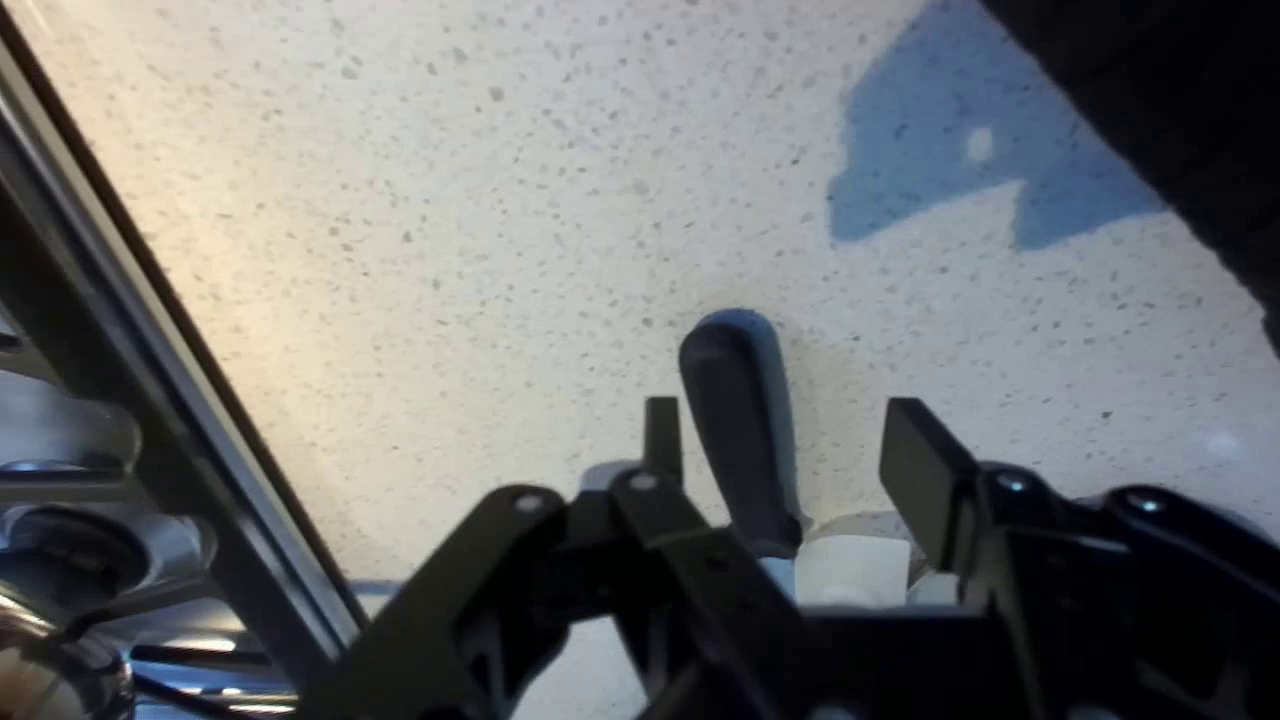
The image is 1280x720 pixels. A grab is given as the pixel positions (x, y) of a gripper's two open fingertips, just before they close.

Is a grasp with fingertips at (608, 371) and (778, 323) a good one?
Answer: No

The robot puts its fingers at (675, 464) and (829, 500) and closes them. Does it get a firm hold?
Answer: Yes

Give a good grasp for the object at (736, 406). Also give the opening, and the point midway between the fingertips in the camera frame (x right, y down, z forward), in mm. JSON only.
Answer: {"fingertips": [[703, 492], [813, 468]], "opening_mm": 48, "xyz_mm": [47, 50, 310]}

